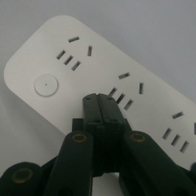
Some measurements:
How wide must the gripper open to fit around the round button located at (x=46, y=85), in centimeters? 1.4
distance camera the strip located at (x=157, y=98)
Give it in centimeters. 11.5
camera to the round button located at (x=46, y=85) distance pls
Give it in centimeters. 11.2
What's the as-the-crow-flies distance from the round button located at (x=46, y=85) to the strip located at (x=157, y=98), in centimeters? 7.2
